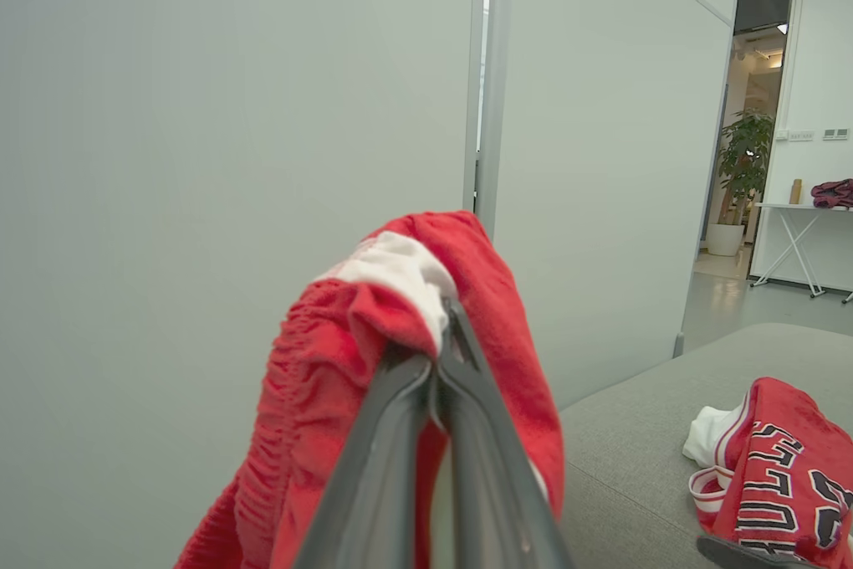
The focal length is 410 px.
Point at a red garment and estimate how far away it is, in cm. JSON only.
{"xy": [350, 315], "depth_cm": 8.3}
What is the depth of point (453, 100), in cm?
69.3
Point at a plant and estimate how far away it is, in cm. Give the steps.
Location: (748, 135)
Edge pixels: (733, 224), (750, 109)
Span in the image = √((750 - 733)² + (224 - 109)²) = 116 px
Physical span ≈ 113.0 cm
Distance from the camera = focal length × physical span / span in the image = 410 × 113.0 / 116 = 399.4 cm
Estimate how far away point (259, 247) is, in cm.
55.0
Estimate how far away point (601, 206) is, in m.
1.010
